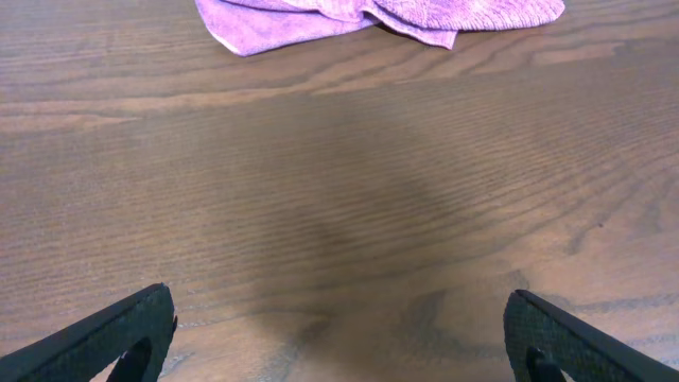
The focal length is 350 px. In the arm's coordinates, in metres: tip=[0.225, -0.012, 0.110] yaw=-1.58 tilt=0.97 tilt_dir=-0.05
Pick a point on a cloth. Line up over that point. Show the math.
Cloth: pixel (256, 25)
Where the gripper would land: (325, 357)
Error right in the image ≈ -0.066 m
Error up in the image ≈ 0.253 m
Image right, in the arm's axes = (cos(yaw), sin(yaw)) = (cos(-1.58), sin(-1.58)) = (-0.009, -1.000)
Image up, in the arm's axes = (-sin(yaw), cos(yaw)) = (1.000, -0.009)
Move = error right · image right + error up · image up = -0.066 · (-0.009, -1.000) + 0.253 · (1.000, -0.009) = (0.254, 0.064) m
Goal = tip + move = (0.225, -0.012) + (0.254, 0.064) = (0.479, 0.052) m
Distance to move = √(0.254² + 0.064²) = 0.262 m
Lined up already (within 0.02 m)? 0.262 ≥ 0.02, so no
